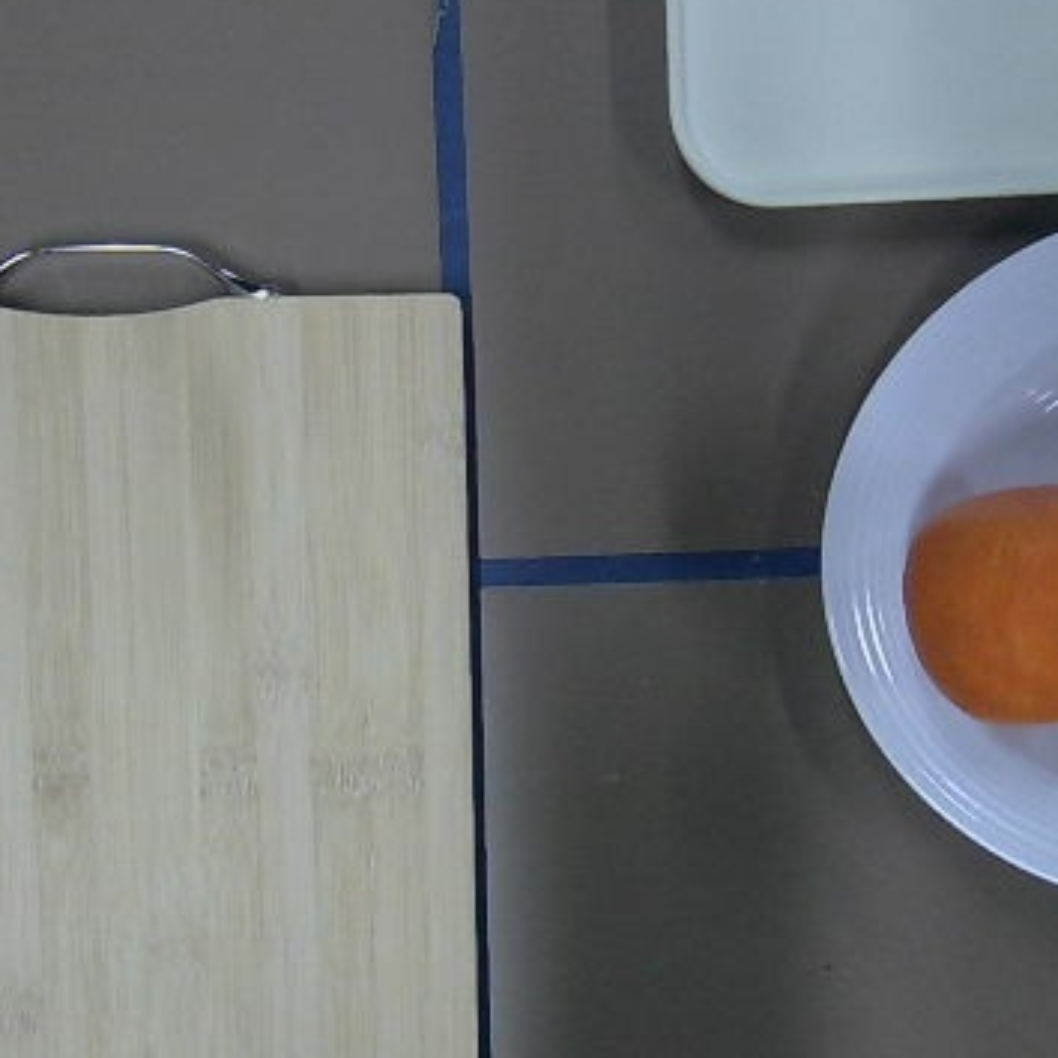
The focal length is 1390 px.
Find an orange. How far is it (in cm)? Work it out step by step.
Position in the image: (1026, 581)
Opposite edges: (1029, 488), (1029, 721)
Apparent size = 721 - 488 = 233 px
True size: about 7.7 cm
Distance = focal length * true size / apparent size = 1390 * 7.7 / 233 = 45.9 cm
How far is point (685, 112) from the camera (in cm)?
45.6
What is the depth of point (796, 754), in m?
0.49
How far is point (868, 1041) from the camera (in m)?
0.50
